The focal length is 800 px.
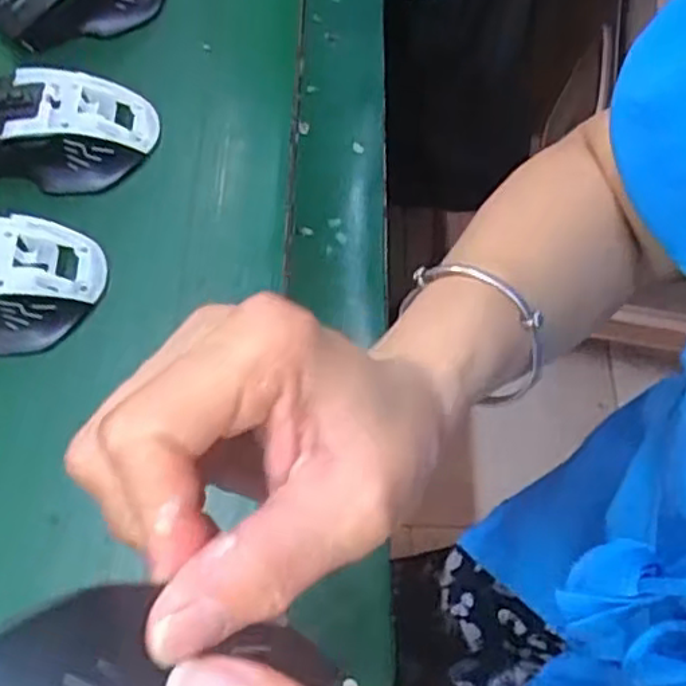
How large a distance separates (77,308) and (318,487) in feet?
0.82

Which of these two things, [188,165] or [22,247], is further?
[188,165]

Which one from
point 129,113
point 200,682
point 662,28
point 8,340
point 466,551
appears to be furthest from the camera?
point 466,551

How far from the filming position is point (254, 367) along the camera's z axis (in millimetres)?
184

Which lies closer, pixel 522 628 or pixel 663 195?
pixel 663 195

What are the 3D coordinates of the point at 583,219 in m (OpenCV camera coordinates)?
(0.106, -0.055, 0.356)

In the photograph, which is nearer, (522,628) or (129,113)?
(129,113)

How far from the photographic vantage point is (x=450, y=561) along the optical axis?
0.59 metres

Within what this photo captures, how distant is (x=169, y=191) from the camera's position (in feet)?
1.48

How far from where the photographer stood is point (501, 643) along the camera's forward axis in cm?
53.4

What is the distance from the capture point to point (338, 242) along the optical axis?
43.0cm

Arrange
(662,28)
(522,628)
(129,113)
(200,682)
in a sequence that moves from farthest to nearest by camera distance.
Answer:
(522,628)
(129,113)
(662,28)
(200,682)

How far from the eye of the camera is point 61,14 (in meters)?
0.48

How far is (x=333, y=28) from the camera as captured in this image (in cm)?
49.9

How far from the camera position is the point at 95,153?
434 mm

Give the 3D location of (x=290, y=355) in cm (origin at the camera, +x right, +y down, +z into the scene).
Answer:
(-1.2, 0.3, 19.0)

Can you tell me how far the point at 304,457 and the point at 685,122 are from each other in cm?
18.6

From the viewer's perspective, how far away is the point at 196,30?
0.50 metres

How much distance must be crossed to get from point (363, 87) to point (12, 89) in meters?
0.20

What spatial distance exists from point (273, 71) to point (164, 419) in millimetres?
367

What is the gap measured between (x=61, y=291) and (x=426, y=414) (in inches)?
9.35

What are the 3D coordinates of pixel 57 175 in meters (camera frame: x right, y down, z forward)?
(-0.158, -0.093, 0.436)

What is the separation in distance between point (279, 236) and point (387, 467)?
0.26 meters
